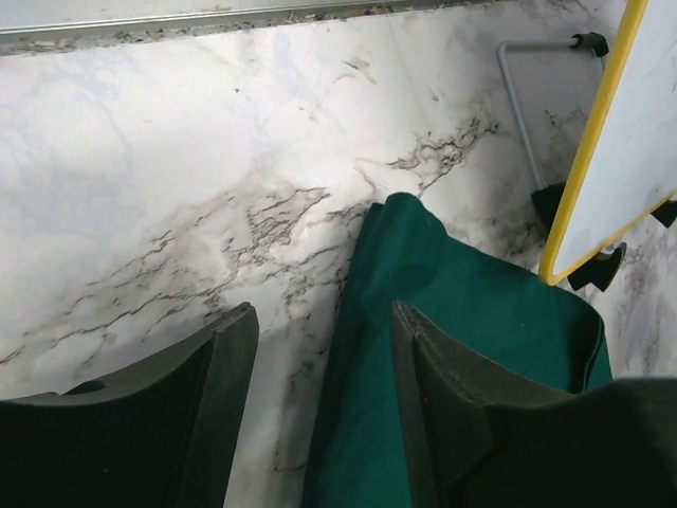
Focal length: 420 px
Out of pixel column 347, row 265 and pixel column 149, row 233, which one is the farther away? Answer: Pixel column 347, row 265, it's more distant.
Out of pixel column 156, row 381 and pixel column 641, row 36, which one is the farther away? Answer: Pixel column 641, row 36, it's more distant.
Out of pixel column 587, row 50 and pixel column 163, row 393, which one is the farther away? Answer: Pixel column 587, row 50, it's more distant.
From the viewpoint of this shot, is pixel column 186, row 385 under 6.1 cm away? Answer: no
How far is pixel column 156, row 381 located from pixel column 347, row 265? Use cm. Answer: 11.2 cm
